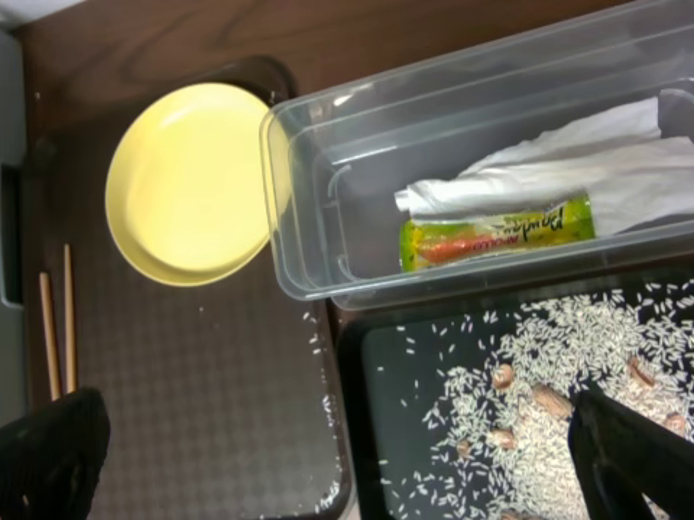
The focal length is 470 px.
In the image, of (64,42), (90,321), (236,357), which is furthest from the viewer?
(64,42)

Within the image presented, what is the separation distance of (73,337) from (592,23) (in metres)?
0.488

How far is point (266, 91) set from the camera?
42.8cm

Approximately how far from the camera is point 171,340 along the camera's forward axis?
0.417 m

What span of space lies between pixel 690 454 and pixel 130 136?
474 mm

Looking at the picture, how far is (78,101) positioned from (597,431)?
552 mm

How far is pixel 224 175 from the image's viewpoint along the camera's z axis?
428mm

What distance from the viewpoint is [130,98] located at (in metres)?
0.466

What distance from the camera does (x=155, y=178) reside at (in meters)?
0.445

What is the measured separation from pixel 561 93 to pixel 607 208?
0.096 meters

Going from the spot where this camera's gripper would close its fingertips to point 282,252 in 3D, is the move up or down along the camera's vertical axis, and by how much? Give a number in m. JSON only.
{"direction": "up", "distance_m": 0.039}

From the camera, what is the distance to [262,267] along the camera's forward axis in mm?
405

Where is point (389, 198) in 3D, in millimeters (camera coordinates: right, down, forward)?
(35, -51, 388)

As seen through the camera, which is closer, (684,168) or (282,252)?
(282,252)

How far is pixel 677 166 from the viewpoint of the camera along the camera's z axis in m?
0.320

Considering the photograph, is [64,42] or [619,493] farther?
[64,42]

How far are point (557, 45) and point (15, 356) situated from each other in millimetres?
515

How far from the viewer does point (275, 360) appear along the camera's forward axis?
39.1cm

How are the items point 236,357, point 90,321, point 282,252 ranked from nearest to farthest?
point 282,252 < point 236,357 < point 90,321

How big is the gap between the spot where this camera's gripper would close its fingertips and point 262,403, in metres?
0.312

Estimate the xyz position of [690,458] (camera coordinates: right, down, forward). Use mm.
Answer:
(49, 28, 68)

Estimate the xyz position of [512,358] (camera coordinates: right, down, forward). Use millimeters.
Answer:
(121, 73, 348)

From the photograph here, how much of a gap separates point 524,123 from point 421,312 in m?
0.168

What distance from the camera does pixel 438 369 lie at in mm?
359

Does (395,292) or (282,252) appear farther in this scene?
(395,292)

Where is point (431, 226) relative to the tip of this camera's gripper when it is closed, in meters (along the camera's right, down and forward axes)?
(0.066, -0.060, 0.257)

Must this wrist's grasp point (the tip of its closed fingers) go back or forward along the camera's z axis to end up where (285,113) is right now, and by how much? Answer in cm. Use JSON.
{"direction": "forward", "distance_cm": 21.4}
